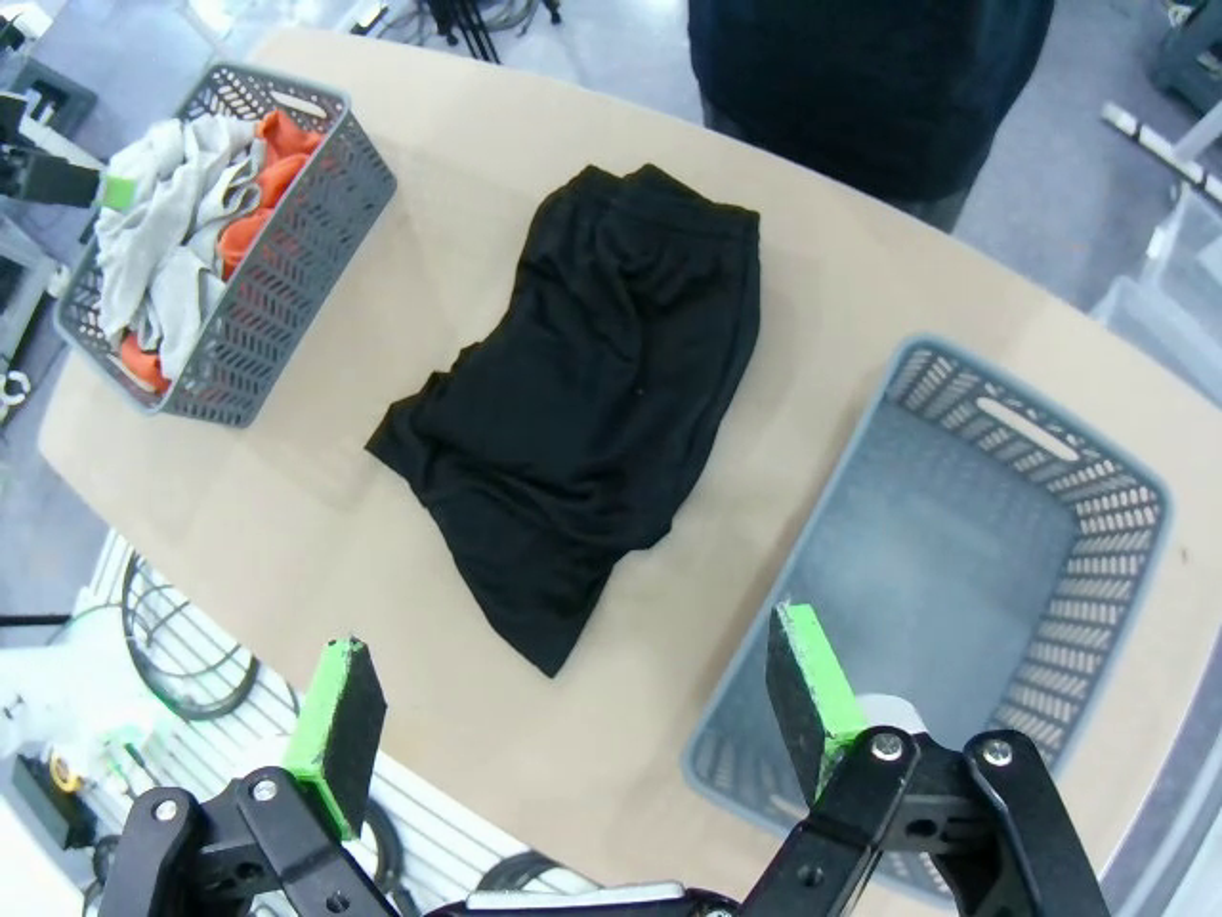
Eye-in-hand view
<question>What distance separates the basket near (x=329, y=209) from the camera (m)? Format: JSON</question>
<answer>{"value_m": 0.521}</answer>
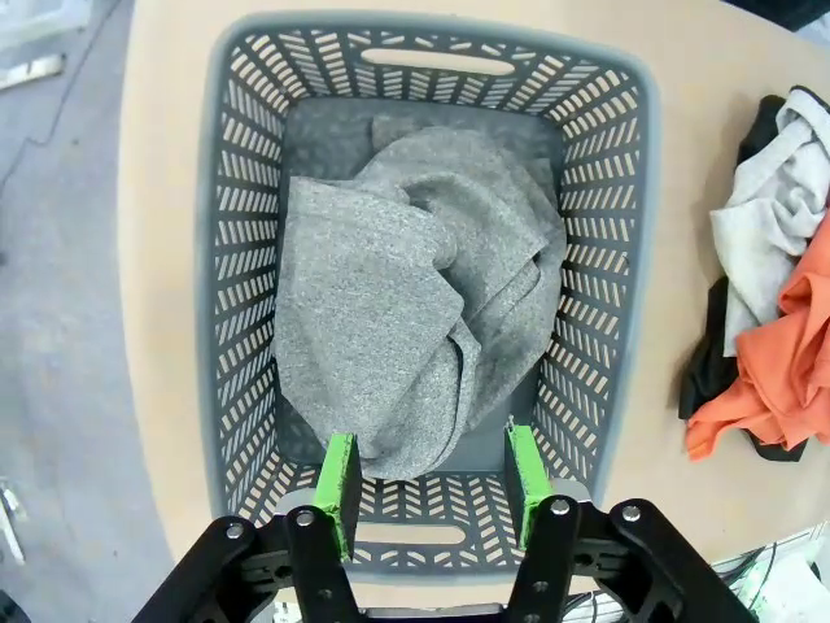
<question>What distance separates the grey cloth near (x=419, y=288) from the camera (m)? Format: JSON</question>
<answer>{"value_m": 0.238}</answer>
